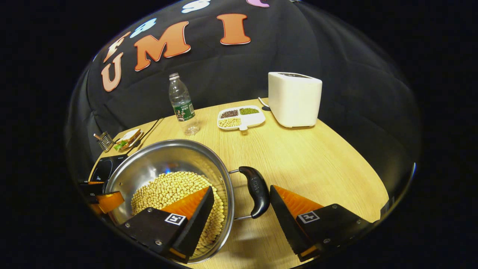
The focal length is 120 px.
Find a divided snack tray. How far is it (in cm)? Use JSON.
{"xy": [251, 120], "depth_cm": 37.4}
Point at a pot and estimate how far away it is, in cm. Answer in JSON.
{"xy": [174, 155], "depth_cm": 21.9}
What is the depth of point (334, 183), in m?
0.157
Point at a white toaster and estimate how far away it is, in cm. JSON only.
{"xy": [294, 88], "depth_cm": 24.4}
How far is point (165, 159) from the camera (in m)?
0.220
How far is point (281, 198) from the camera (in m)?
0.105
